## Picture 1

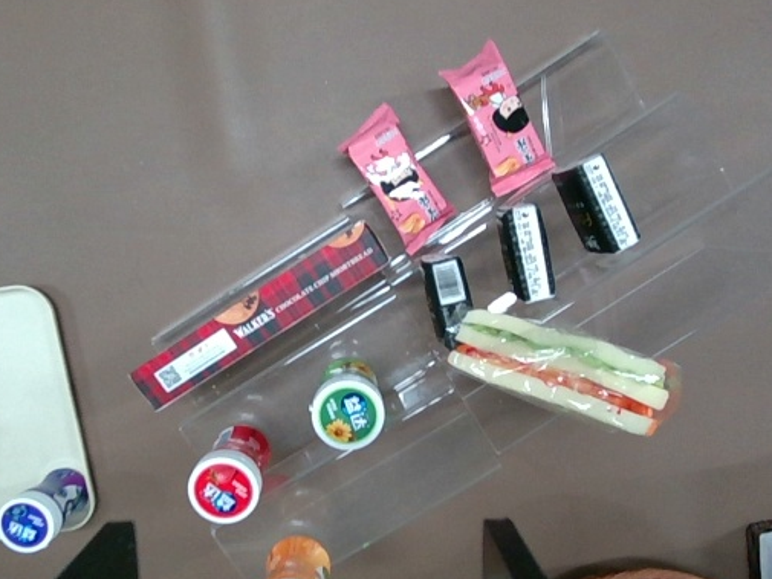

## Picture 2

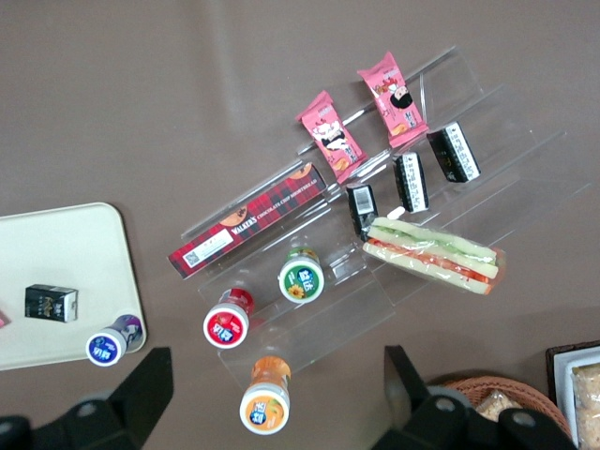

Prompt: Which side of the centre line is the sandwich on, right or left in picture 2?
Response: right

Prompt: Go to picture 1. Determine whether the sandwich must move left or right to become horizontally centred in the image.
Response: left

